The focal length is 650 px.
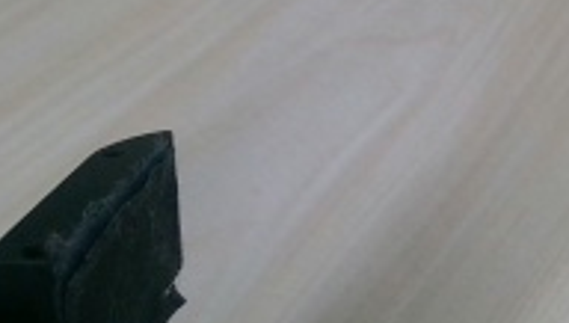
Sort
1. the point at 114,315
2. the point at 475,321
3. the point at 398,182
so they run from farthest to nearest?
the point at 398,182 → the point at 475,321 → the point at 114,315

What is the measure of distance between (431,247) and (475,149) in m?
0.038

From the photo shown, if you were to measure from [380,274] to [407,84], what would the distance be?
0.068 metres

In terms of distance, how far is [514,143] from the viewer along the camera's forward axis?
20.7cm

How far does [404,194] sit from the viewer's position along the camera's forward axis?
0.199m

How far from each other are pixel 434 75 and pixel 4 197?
142 millimetres

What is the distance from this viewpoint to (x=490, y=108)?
0.214 m

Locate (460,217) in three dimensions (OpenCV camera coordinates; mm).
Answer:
(55, 17, 195)

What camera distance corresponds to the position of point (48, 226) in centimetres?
7.3

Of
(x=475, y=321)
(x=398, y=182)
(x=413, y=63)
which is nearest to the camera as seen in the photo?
(x=475, y=321)

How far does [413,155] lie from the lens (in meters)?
0.206

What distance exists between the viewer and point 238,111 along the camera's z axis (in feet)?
0.700

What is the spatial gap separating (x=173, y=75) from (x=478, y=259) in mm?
115

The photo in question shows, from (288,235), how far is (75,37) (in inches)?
4.05

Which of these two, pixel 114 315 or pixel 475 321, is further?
pixel 475 321

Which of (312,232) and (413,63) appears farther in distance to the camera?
(413,63)

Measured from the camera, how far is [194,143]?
0.208 m

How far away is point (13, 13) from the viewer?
0.232m

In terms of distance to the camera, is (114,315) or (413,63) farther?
(413,63)

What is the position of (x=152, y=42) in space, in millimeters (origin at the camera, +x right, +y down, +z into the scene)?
(-45, -41, 226)

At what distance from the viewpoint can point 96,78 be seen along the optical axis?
0.219 meters

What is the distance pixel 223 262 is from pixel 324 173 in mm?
41

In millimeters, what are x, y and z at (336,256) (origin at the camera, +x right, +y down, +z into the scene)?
(16, 28, 190)
